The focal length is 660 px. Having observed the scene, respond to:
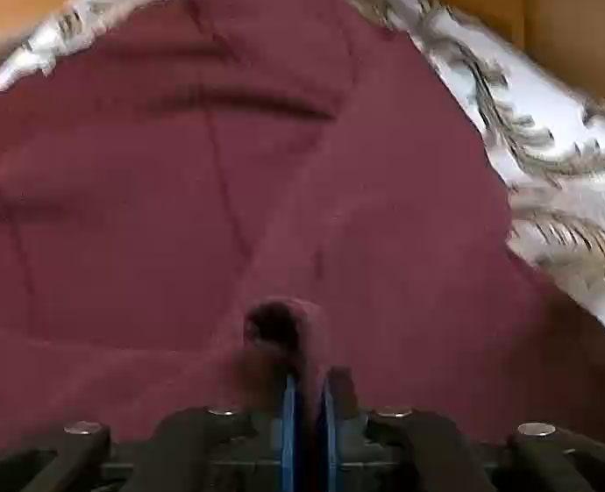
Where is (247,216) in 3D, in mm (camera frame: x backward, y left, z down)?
(-331, 28, -15)

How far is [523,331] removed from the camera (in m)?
0.25

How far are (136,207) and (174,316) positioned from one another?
7.0 cm

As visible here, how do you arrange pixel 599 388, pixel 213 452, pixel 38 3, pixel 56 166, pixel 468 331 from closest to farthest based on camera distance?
pixel 213 452, pixel 599 388, pixel 468 331, pixel 56 166, pixel 38 3

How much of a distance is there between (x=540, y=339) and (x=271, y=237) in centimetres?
13.4

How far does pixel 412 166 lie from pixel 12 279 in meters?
0.21

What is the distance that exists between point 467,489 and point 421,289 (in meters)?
0.20

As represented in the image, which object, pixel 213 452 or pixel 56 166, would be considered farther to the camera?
pixel 56 166

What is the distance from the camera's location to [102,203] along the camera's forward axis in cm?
33.7

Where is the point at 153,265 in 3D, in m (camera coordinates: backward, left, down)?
(-0.319, 0.074, 0.010)

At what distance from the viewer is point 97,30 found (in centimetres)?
42.3

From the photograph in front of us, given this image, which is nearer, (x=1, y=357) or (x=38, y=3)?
(x=1, y=357)

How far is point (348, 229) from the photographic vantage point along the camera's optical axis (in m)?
0.30

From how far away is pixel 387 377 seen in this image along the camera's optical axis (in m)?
0.25

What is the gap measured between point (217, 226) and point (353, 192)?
7.1cm

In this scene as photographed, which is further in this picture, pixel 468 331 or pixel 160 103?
pixel 160 103

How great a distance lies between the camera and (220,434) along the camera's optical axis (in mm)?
102

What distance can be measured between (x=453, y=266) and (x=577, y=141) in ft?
0.43

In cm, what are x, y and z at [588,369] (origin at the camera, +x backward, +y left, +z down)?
(-22.5, -10.6, 4.7)

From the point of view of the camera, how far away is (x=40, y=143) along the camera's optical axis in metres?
0.36

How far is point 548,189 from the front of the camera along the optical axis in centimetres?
34.6

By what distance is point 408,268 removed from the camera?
11.29 inches

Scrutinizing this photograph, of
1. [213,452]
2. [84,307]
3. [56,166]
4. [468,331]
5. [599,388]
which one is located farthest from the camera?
[56,166]
